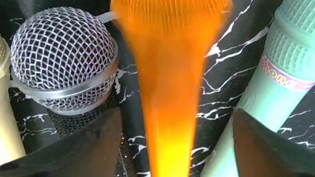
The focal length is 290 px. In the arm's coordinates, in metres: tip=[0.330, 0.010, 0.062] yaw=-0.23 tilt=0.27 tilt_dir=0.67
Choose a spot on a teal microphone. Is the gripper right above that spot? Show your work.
Teal microphone: pixel (308, 44)
Spot straight below the gripper: (175, 113)
Gap right in the picture ≈ 0.072 m
Gap up in the picture ≈ 0.030 m
Picture right, in the arm's axes = (cos(yaw), sin(yaw)) = (cos(-0.23), sin(-0.23)) = (0.974, -0.228)
Picture up, in the arm's axes = (-sin(yaw), cos(yaw)) = (0.228, 0.974)
Move = gap right * picture right + gap up * picture up = 0.072 * (0.974, -0.228) + 0.030 * (0.228, 0.974) = (0.077, 0.013) m
New position = tip + move = (0.330, 0.010) + (0.077, 0.013) = (0.407, 0.023) m
Length of the move = sqrt(0.077^2 + 0.013^2) = 0.078 m
Lined up (within 0.02 m)? 0.078 >= 0.02, so no
